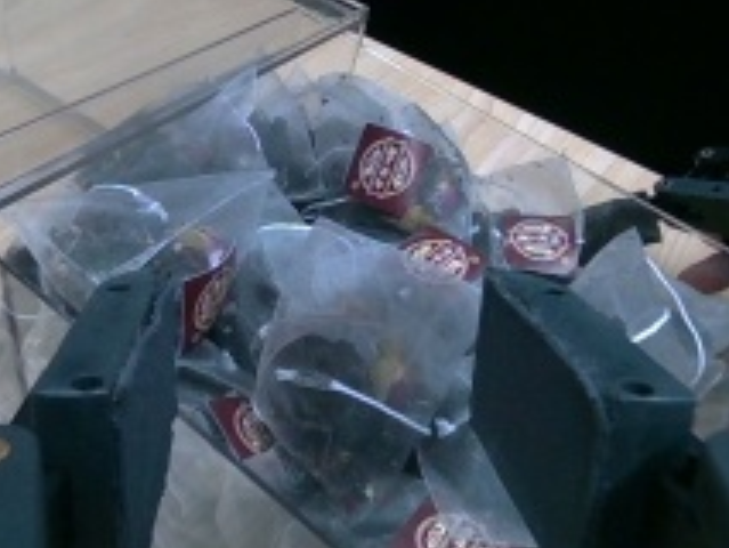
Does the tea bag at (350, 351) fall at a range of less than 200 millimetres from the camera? Yes
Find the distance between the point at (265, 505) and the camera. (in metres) ~0.131 metres
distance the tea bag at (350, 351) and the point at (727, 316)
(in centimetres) ~11.5 centimetres
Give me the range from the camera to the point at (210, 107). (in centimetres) ~18.7 centimetres
